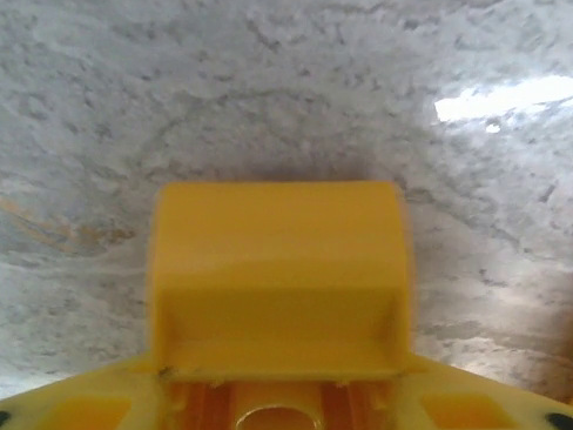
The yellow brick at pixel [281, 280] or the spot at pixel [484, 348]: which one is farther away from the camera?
The spot at pixel [484, 348]
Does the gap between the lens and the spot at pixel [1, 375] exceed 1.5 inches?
Yep
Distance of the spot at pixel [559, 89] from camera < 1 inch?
Nope
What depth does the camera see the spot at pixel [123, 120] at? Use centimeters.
6.1 centimeters
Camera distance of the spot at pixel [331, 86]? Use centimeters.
6.0 centimeters
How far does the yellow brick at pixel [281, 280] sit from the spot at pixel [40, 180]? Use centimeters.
4.0 centimeters
